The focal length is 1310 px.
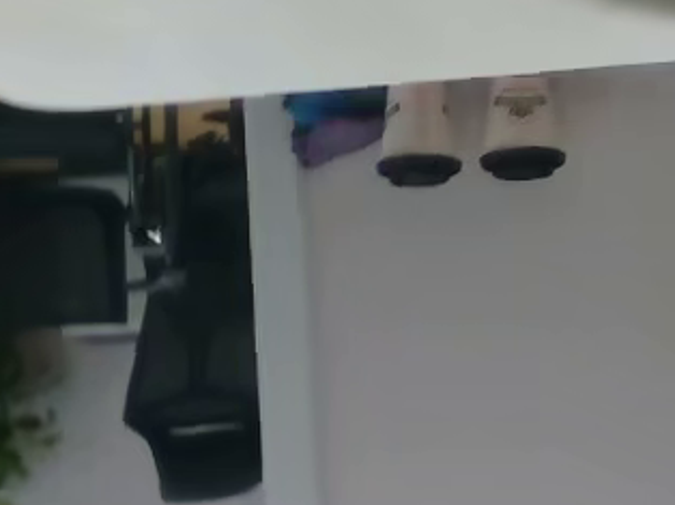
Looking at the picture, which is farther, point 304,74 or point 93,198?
point 93,198

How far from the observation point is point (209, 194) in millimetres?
2740

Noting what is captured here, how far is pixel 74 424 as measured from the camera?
12.673 ft

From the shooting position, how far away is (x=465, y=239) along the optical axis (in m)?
1.403

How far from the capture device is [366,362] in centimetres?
143.2

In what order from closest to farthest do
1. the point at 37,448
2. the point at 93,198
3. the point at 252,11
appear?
the point at 252,11 → the point at 93,198 → the point at 37,448

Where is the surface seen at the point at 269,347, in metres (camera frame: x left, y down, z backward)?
(0.074, 0.104, -1.458)

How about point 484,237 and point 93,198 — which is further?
point 93,198

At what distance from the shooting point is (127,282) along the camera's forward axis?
280.9 centimetres

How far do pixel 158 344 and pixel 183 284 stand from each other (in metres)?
0.145

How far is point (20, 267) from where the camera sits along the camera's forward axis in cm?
278.5

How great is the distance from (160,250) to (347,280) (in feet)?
4.389

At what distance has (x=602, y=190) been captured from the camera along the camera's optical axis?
4.483 ft

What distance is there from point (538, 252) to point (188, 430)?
1852 millimetres

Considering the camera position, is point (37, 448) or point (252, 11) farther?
point (37, 448)

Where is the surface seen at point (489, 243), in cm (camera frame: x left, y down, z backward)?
(-16.1, -0.9, -139.6)

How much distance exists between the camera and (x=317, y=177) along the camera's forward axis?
144.5 cm

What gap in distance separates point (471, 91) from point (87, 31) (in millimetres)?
943

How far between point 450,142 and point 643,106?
8.37 inches

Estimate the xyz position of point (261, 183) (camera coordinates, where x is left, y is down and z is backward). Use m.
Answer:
(0.084, -0.076, -1.458)

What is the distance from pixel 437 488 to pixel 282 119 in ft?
1.423

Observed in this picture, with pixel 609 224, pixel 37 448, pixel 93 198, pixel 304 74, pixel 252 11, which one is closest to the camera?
pixel 252 11

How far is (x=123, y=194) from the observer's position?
2.735m
